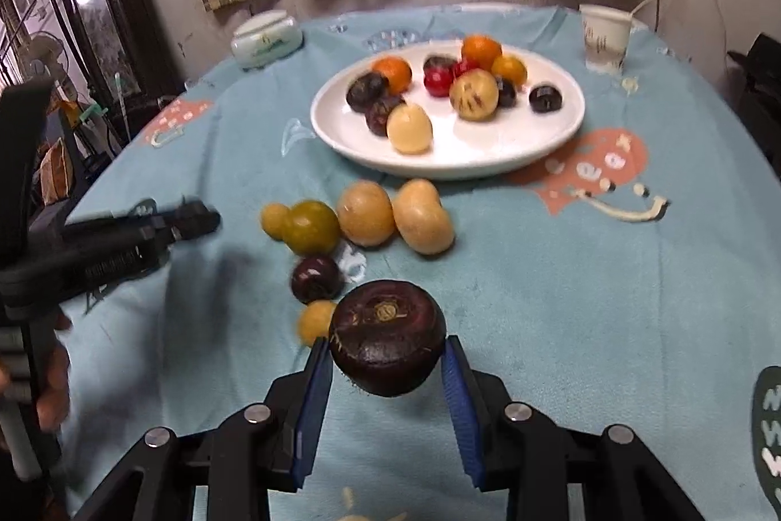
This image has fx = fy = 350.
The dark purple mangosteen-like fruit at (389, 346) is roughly 4 cm across.
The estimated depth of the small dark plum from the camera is 20 cm.
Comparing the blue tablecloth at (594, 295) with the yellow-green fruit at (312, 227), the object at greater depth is the yellow-green fruit.
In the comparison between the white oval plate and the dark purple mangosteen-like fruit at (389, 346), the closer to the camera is the dark purple mangosteen-like fruit.
